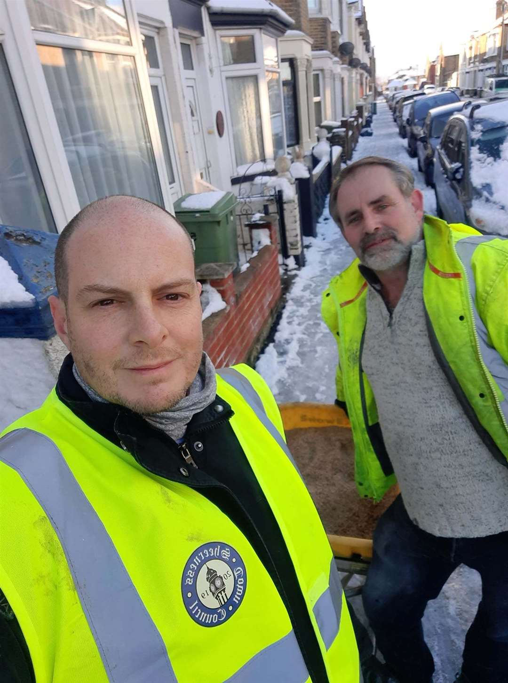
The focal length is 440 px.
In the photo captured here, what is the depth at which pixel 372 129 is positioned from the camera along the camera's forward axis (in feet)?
101

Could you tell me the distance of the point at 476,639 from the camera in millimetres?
1694

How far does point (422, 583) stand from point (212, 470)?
122 cm

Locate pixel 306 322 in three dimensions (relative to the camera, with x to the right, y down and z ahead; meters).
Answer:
(0.64, -0.23, 5.41)

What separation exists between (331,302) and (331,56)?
58.9 ft

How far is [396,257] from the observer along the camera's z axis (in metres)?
1.74

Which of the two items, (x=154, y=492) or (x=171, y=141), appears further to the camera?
(x=171, y=141)

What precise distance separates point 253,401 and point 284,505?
338mm

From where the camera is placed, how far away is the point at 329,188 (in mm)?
11422

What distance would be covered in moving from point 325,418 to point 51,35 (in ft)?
9.80

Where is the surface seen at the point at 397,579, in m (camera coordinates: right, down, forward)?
(0.57, 0.95, 1.76)

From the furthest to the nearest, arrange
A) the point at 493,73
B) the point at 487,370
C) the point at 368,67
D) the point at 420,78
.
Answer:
the point at 420,78 → the point at 368,67 → the point at 493,73 → the point at 487,370

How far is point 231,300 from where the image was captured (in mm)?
3926

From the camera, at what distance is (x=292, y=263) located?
7.15m

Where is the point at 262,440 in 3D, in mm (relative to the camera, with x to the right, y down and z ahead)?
(23, 280, 1258)

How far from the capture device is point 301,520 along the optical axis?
3.96 feet

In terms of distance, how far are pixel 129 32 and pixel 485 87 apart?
23293mm

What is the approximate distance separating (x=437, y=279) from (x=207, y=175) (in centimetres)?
609

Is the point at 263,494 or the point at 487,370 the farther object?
the point at 487,370

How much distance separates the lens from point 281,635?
102 cm

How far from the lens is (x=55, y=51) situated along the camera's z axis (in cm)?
294

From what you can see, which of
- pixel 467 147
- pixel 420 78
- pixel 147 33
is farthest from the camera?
pixel 420 78
